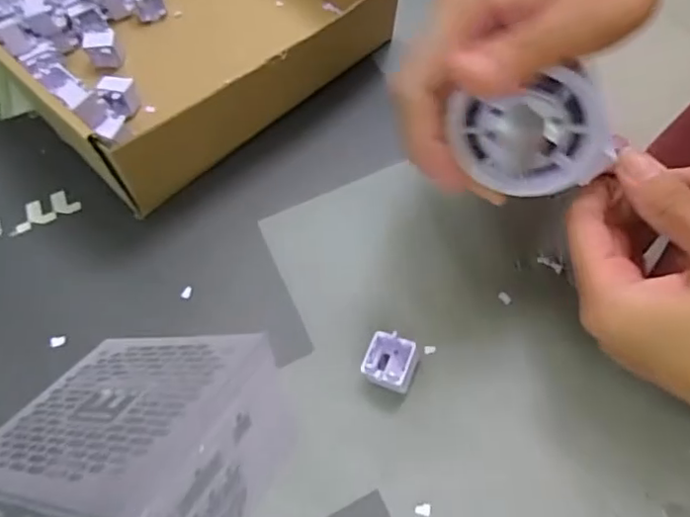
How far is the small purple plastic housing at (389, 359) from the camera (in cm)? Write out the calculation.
Edge pixels: (400, 336), (380, 388)
Actual size ≈ 2.5 cm
Size in the image = √((400 − 380)² + (388 − 336)²) = 56 px
Focal length ≈ 590 px
Depth = focal length × actual size / size in the image = 590 × 2.5 / 56 = 26.3 cm
